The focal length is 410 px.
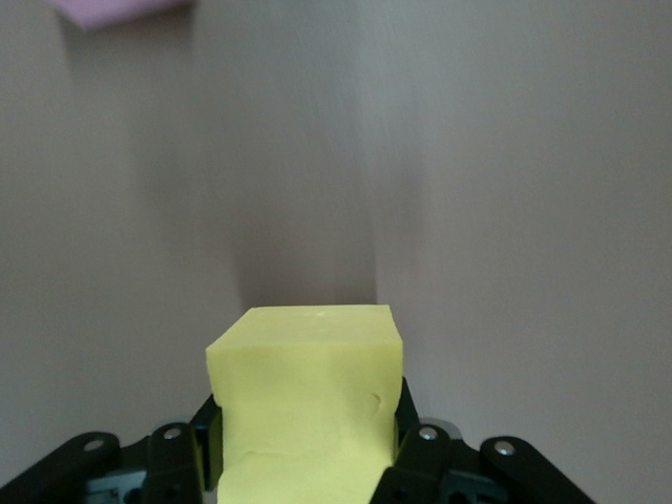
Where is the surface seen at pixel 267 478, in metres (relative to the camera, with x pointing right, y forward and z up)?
(-0.023, 0.127, -0.069)

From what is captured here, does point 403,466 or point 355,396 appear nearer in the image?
point 403,466

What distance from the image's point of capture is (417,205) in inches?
8.11

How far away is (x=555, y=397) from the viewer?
213mm

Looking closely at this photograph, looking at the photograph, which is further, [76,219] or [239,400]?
[76,219]

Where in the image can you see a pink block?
(122, 8)

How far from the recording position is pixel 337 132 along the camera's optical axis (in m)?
0.20

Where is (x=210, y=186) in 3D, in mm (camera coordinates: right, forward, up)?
(-66, 208, 36)

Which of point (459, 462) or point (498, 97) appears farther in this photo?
point (498, 97)

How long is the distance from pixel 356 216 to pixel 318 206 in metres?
0.02

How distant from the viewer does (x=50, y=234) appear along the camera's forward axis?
213 mm

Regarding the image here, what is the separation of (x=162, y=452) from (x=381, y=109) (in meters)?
0.17

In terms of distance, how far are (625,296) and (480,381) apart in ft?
0.28

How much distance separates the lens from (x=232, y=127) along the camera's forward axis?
0.20 meters

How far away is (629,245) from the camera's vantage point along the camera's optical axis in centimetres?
20.5

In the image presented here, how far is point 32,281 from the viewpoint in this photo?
21.5cm

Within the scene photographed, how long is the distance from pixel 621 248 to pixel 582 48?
10.0 cm

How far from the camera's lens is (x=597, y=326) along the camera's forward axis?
20.9cm
